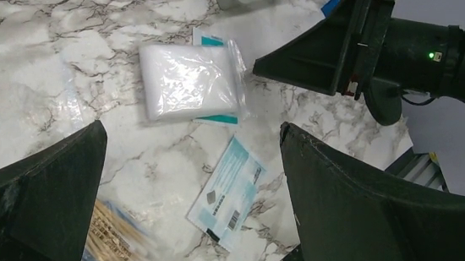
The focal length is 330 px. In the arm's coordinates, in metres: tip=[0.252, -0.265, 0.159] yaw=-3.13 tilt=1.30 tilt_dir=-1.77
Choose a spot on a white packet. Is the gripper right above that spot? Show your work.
White packet: at (191, 81)
Where the gripper would land: (83, 164)
Offset right in the image ≈ 0.094 m
Offset up in the image ≈ 0.089 m
Image right, in the arm's axes = (cos(yaw), sin(yaw)) = (cos(-3.13), sin(-3.13)) = (-1.000, -0.012)
Image up, in the arm's axes = (-sin(yaw), cos(yaw)) = (0.012, -1.000)
Move = offset right × image right + offset up × image up = 0.094 × (-1.000, -0.012) + 0.089 × (0.012, -1.000) = (-0.093, -0.090) m
Goal = tip + move = (0.252, -0.265) + (-0.093, -0.090) = (0.159, -0.355) m
Distance to move = √((-0.093)² + (-0.090)²) = 0.129 m
Lined up (within 0.02 m)? 0.129 ≥ 0.02, so no
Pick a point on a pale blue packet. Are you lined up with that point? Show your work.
Pale blue packet: at (220, 212)
Where the gripper would land: (83, 164)
Offset right in the image ≈ 0.137 m
Offset up in the image ≈ -0.035 m
Image right, in the arm's axes = (cos(yaw), sin(yaw)) = (cos(-3.13), sin(-3.13)) = (-1.000, -0.012)
Image up, in the arm's axes = (-sin(yaw), cos(yaw)) = (0.012, -1.000)
Move = offset right × image right + offset up × image up = 0.137 × (-1.000, -0.012) + (-0.035) × (0.012, -1.000) = (-0.137, 0.033) m
Goal = tip + move = (0.252, -0.265) + (-0.137, 0.033) = (0.115, -0.232) m
Distance to move = √((-0.137)² + 0.033²) = 0.141 m
Lined up (within 0.02 m)? 0.141 ≥ 0.02, so no
